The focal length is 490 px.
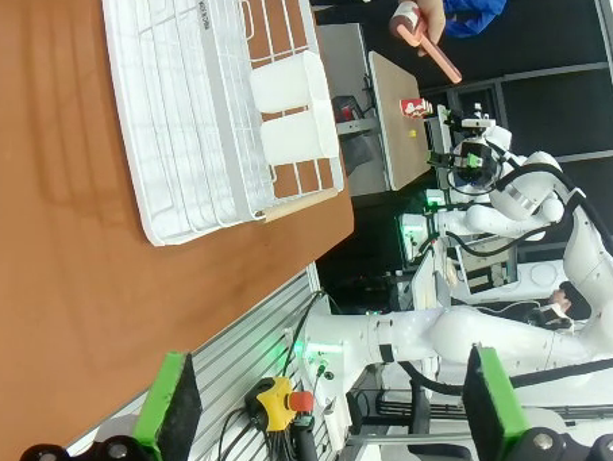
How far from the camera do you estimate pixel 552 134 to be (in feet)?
8.997

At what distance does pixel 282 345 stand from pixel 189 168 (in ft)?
1.520

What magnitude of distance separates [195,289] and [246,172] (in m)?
0.220

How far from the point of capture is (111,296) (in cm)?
44.4

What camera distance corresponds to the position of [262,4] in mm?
838

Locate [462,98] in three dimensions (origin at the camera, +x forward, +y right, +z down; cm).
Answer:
(285.4, 96.2, -82.1)

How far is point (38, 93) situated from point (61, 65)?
0.044 metres

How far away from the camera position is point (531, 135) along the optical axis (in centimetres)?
278.8

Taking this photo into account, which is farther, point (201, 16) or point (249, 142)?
point (249, 142)

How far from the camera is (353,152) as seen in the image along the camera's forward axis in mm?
1853

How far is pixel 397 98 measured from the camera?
1.889m

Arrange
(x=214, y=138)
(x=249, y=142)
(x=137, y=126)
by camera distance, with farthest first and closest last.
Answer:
(x=249, y=142) > (x=214, y=138) > (x=137, y=126)

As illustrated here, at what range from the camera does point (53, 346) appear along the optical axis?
369 mm

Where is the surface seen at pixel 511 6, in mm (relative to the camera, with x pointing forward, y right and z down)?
(2599, 1241, -1375)

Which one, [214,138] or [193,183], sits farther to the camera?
[214,138]

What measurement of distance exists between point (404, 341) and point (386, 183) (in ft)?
2.735

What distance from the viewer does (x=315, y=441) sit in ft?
2.966

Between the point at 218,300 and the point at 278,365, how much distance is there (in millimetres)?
352

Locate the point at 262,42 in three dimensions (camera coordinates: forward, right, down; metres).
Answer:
(0.823, -0.080, -0.332)

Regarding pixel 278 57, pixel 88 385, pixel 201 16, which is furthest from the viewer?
pixel 278 57

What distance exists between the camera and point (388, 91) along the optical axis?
5.687ft

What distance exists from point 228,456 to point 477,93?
2.690m

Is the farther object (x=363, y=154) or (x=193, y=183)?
(x=363, y=154)
